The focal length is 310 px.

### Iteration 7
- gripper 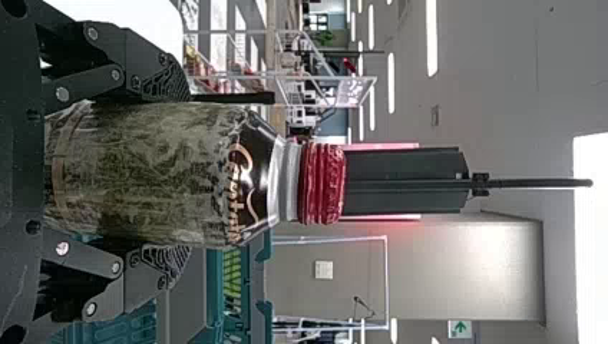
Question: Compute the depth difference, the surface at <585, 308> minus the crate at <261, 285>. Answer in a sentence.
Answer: The surface at <585, 308> is farther by 1.02 m.

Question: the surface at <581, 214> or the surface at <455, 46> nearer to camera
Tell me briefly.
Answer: the surface at <581, 214>

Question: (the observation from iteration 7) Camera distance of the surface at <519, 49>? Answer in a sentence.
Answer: The camera is 2.53 m from the surface at <519, 49>.

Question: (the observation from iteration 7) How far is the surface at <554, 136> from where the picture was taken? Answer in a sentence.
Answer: It's about 2.11 m away.


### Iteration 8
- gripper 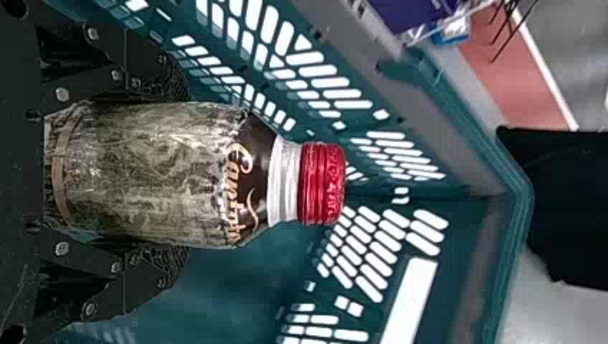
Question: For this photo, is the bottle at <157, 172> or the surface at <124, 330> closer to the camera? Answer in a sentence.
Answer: The bottle at <157, 172> is closest.

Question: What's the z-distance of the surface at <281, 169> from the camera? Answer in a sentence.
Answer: The depth is 0.14 m.


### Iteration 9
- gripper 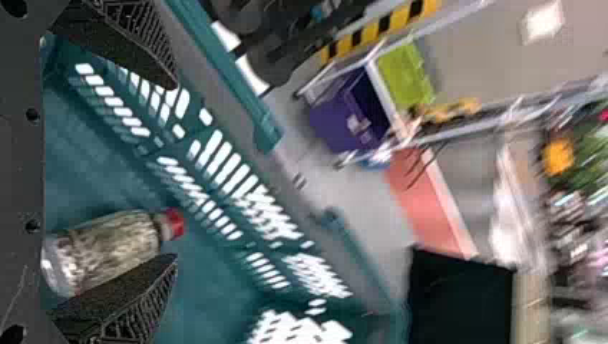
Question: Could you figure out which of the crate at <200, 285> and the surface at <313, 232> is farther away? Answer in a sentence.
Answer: It would be the crate at <200, 285>.

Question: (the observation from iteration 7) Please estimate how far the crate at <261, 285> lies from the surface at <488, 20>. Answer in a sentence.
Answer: It's about 3.49 m.

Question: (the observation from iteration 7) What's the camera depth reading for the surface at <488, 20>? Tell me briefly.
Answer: Close to 3.00 m.

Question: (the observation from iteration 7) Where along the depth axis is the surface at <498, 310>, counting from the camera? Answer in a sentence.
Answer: Its depth is about 2.17 m.

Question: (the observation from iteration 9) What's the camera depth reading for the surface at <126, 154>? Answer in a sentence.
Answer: It's about 0.39 m away.

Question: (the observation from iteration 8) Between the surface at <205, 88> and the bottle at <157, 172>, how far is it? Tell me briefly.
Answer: Estimated: 0.24 m.

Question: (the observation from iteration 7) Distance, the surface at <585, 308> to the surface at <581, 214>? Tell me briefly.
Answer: About 0.49 m apart.

